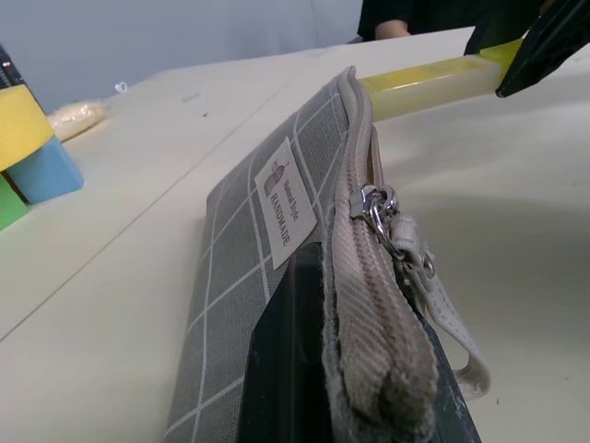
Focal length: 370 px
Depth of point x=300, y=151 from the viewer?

About 141 mm.

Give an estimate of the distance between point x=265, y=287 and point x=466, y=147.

About 203 mm.

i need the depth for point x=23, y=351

About 191 mm.

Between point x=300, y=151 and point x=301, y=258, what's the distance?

About 74 mm.

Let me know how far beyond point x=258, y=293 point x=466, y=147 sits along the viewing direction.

About 132 mm.

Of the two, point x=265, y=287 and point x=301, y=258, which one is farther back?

Point x=265, y=287.

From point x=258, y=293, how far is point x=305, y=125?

About 68 mm.

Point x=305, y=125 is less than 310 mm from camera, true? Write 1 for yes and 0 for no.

1

